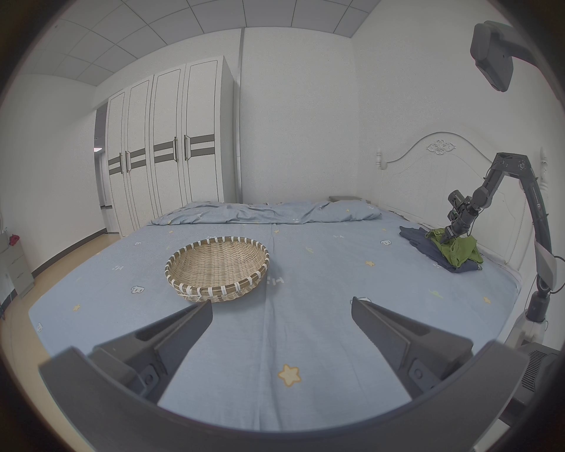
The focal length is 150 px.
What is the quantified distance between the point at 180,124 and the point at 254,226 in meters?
1.271

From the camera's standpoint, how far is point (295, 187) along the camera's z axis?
188.9cm

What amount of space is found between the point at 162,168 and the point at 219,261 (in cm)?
139.2

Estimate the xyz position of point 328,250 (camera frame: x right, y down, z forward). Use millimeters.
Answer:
(179, 93, 578)

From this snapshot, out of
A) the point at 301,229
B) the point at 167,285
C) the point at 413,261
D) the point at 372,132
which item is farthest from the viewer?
the point at 372,132

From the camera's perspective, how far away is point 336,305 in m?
0.321

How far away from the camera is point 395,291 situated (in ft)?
1.105

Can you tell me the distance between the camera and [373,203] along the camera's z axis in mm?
1474

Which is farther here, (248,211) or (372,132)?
(372,132)

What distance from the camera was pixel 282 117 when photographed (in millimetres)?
1602

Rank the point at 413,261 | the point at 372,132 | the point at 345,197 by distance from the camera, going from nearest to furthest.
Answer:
the point at 413,261
the point at 372,132
the point at 345,197

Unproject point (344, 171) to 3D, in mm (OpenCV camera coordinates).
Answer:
(812, -724, 1861)

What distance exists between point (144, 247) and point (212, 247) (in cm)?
42.4

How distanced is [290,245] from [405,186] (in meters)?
1.114

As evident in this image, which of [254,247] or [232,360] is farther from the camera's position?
[254,247]

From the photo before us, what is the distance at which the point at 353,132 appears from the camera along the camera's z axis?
1.696 m

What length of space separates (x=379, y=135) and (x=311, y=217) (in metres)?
1.264

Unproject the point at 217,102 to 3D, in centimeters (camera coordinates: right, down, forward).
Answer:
(-58.2, -110.9, 107.4)

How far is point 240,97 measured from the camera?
146.9cm

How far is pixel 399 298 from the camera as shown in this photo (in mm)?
311

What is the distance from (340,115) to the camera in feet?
5.296

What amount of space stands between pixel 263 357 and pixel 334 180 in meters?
1.998

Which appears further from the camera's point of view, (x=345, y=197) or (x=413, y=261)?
(x=345, y=197)
